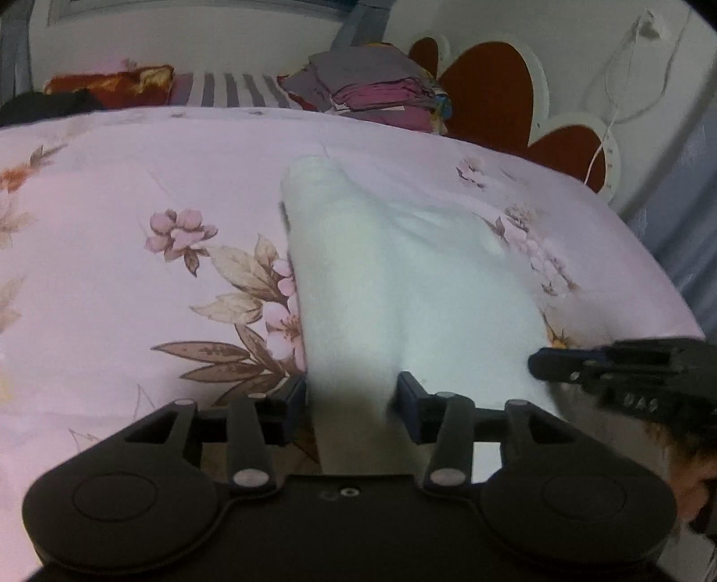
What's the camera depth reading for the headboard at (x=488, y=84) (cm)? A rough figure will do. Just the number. 117
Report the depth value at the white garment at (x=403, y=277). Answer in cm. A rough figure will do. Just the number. 19
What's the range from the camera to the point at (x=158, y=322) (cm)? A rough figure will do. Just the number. 16
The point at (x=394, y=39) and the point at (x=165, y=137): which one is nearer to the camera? point at (x=165, y=137)
